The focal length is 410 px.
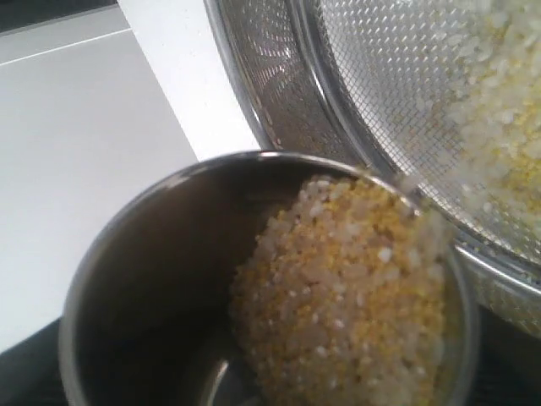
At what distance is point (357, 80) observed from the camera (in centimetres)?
17.8

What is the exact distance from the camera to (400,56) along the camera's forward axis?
0.163 metres

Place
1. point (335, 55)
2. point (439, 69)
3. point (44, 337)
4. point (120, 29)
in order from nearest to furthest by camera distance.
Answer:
point (44, 337) < point (439, 69) < point (335, 55) < point (120, 29)

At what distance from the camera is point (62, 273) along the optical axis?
807 millimetres

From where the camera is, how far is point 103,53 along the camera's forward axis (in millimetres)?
885

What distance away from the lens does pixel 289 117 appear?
0.176 metres

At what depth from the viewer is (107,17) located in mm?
915

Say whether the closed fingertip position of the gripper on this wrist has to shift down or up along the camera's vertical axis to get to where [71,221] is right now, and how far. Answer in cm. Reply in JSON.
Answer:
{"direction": "down", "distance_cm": 4.1}

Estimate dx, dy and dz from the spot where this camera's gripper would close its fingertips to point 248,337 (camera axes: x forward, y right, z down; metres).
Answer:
(-0.039, -0.006, -0.003)

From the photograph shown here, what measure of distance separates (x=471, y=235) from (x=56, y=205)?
824 mm

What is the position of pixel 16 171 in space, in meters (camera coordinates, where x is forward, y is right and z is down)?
(0.802, -0.483, -0.025)

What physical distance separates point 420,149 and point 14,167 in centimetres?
83.7

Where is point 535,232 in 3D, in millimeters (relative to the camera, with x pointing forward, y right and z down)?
(136, 86, 15)

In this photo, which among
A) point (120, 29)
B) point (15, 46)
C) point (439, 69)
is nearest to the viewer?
point (439, 69)

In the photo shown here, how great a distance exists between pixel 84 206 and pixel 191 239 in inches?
32.10

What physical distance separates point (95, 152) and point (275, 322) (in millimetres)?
857

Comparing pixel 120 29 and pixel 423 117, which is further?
pixel 120 29

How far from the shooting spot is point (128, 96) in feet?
2.929

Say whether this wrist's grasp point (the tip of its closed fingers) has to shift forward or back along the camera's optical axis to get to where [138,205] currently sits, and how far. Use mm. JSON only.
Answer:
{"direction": "back", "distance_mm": 32}

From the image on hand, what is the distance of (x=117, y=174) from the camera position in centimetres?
86.8

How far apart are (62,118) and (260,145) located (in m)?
0.790

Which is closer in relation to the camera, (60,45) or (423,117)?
(423,117)

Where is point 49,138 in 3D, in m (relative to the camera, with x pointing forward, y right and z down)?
(0.829, -0.434, -0.091)

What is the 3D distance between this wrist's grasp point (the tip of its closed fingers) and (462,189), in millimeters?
86

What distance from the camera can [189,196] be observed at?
96 millimetres

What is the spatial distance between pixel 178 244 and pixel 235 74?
0.283ft
